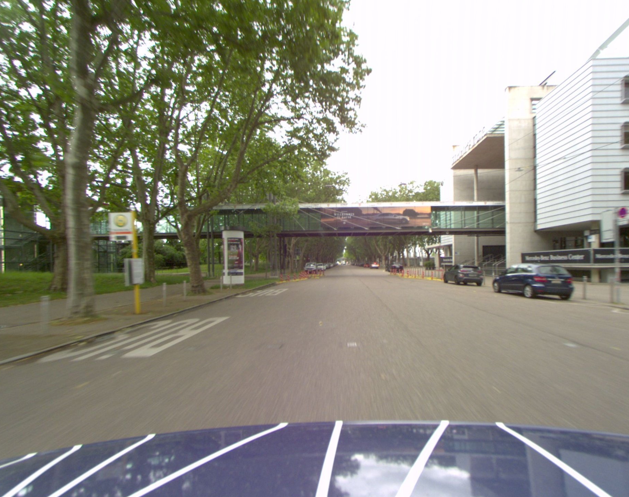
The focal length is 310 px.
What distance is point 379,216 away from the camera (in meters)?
33.8

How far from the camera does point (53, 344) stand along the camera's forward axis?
756 cm

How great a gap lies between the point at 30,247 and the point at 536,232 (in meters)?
50.9

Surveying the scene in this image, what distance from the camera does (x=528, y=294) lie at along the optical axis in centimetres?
1290

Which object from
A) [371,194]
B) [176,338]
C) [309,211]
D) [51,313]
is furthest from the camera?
[371,194]

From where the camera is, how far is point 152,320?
10.3 meters

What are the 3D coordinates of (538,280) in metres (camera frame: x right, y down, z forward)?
(9.54, 1.37, 12.47)

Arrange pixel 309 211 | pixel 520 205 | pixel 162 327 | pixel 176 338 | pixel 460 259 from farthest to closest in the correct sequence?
pixel 460 259, pixel 309 211, pixel 520 205, pixel 162 327, pixel 176 338

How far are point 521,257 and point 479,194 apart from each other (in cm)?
1699

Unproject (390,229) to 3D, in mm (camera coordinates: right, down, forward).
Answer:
(8280, -1946, 33129)

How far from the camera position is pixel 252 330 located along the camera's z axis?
7974 millimetres

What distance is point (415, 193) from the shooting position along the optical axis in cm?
7714

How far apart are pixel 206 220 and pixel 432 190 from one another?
58.8 m

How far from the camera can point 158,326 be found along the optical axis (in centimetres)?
965

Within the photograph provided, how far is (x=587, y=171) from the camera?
64.2ft

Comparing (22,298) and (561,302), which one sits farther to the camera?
(22,298)

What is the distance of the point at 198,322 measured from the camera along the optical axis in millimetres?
9773

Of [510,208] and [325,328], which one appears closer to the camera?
[325,328]

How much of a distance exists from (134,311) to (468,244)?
133ft

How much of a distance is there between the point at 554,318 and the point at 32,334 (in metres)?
14.0

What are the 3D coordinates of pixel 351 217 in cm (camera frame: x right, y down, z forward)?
(434, -337, 3517)

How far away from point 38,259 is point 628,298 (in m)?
48.0

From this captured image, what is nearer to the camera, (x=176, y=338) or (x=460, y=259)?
(x=176, y=338)
